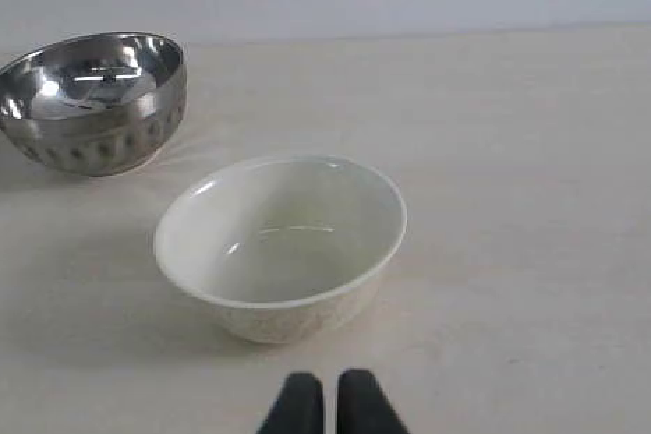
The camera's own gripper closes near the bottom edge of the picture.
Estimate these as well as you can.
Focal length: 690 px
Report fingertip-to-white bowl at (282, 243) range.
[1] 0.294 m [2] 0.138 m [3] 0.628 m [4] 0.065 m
[1]
